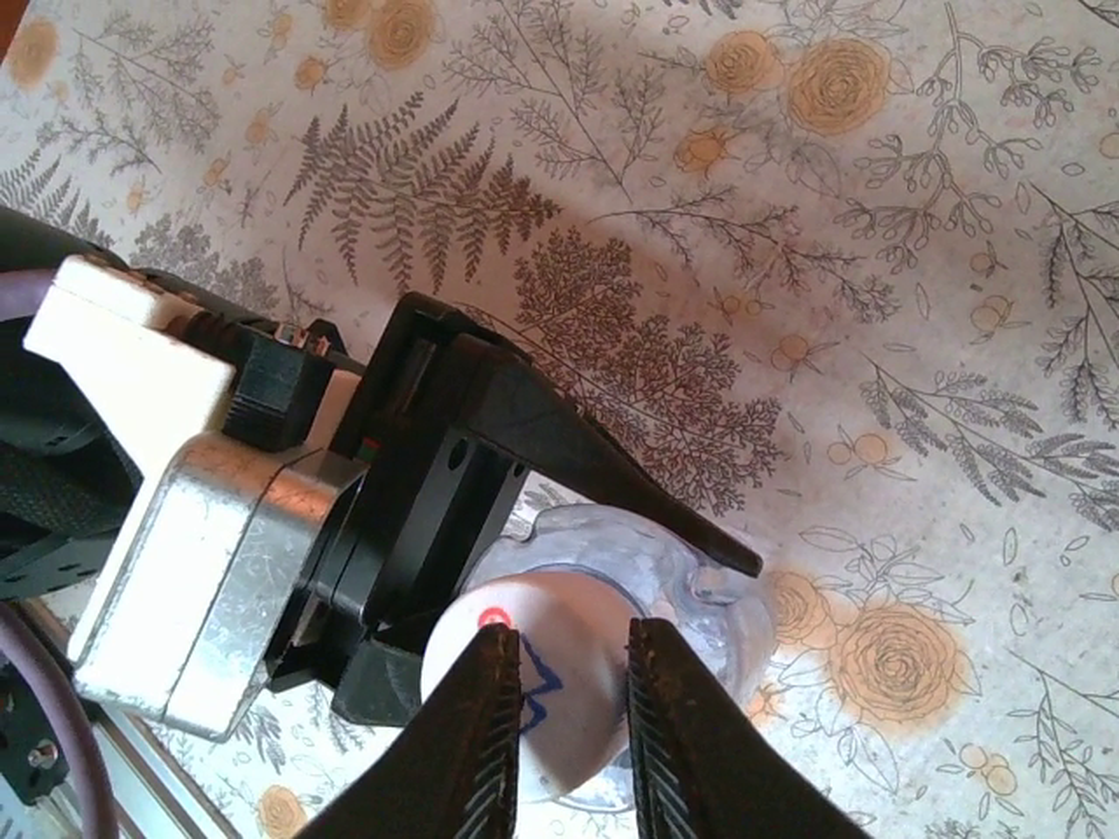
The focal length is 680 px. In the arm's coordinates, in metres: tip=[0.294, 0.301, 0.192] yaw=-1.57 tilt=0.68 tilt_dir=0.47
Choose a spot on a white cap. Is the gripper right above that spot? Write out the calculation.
White cap: at (569, 616)
Where the gripper would land: (576, 653)
Error right in the image ≈ -0.001 m
Error up in the image ≈ 0.005 m
Image right, in the arm's axes = (cos(yaw), sin(yaw)) = (cos(-1.57), sin(-1.57)) = (0.001, -1.000)
Image up, in the arm's axes = (-sin(yaw), cos(yaw)) = (1.000, 0.001)
Move = error right × image right + error up × image up = -0.001 × (0.001, -1.000) + 0.005 × (1.000, 0.001) = (0.005, 0.001) m
New position = tip + move = (0.294, 0.301) + (0.005, 0.001) = (0.299, 0.302) m
Distance to move = √(0.005² + 0.001²) = 0.005 m
Lined up (within 0.02 m)? 0.005 < 0.02, so yes
